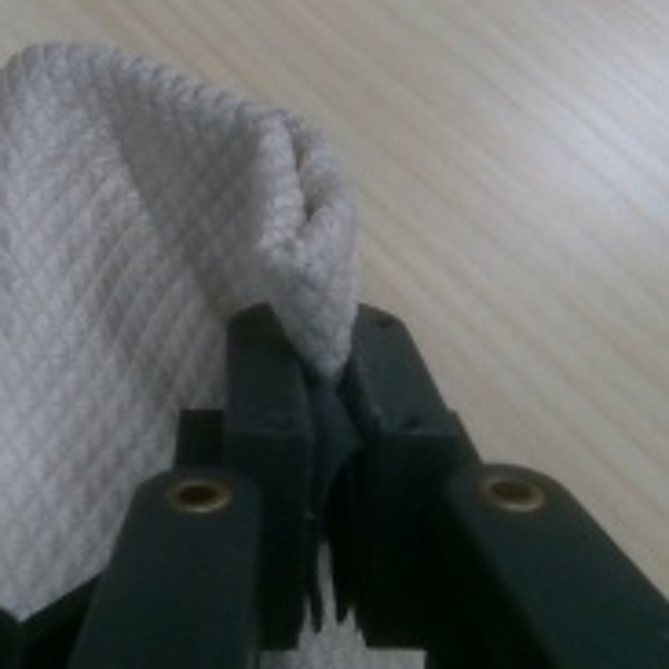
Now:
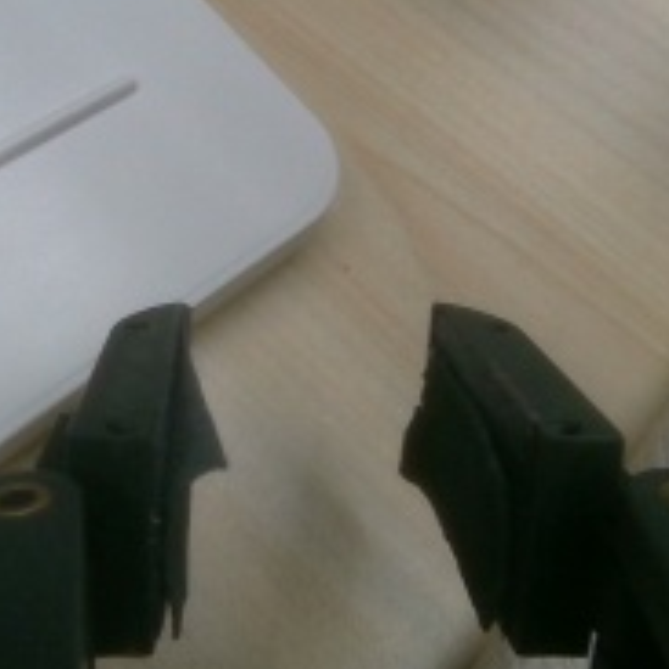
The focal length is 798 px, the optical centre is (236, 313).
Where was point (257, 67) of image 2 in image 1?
hidden
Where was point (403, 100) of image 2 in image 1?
hidden
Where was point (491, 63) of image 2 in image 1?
[624, 478]
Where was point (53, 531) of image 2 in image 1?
on the gripper
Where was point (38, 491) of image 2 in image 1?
on the gripper
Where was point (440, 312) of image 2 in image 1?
on the gripper
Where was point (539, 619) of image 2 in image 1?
on the gripper
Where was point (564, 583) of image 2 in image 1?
on the gripper
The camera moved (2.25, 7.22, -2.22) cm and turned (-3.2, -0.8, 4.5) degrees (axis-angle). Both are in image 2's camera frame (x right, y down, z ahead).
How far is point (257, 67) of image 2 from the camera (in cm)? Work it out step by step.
In image 1: hidden, so can't triangulate
Depth ≈ 14.3 cm
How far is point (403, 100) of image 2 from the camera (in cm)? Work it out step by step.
In image 1: hidden, so can't triangulate
Depth ≈ 16.6 cm
